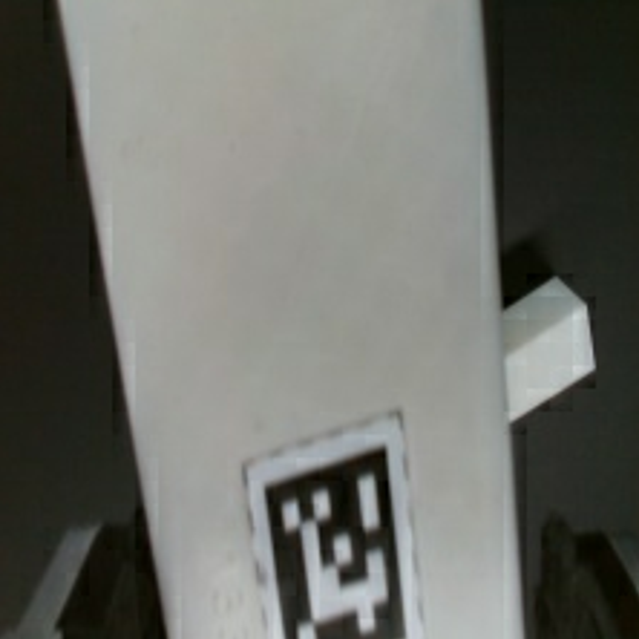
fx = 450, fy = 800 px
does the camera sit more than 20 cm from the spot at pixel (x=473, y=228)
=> no
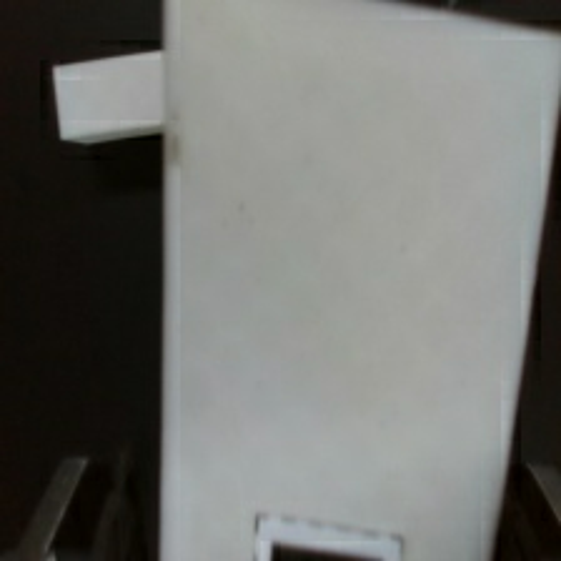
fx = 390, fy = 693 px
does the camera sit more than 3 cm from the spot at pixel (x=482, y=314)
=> yes
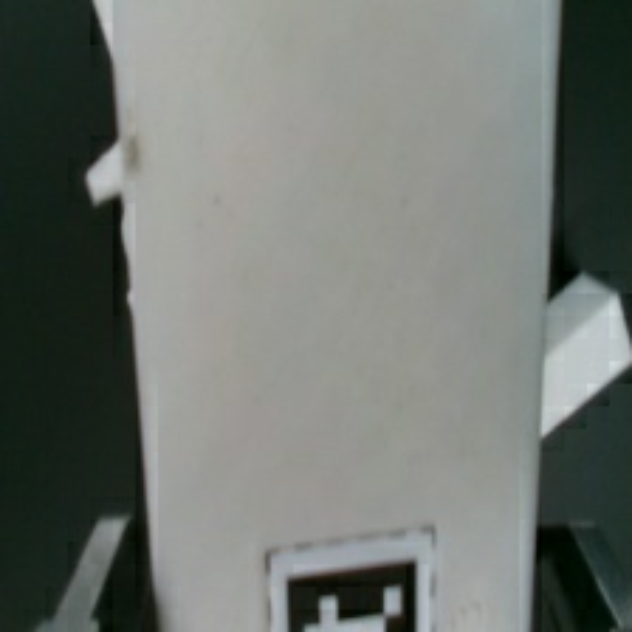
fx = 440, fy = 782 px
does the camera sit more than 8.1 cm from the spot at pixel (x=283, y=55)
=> no
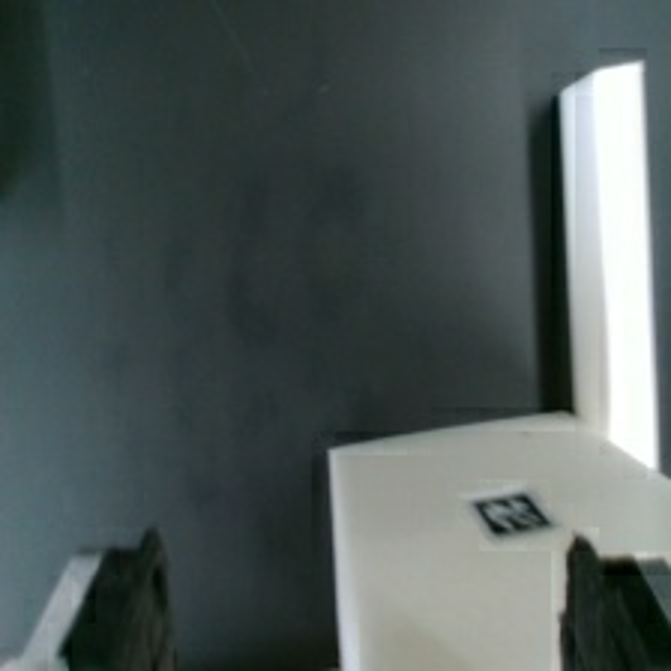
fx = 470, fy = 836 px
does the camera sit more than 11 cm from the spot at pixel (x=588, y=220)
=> yes
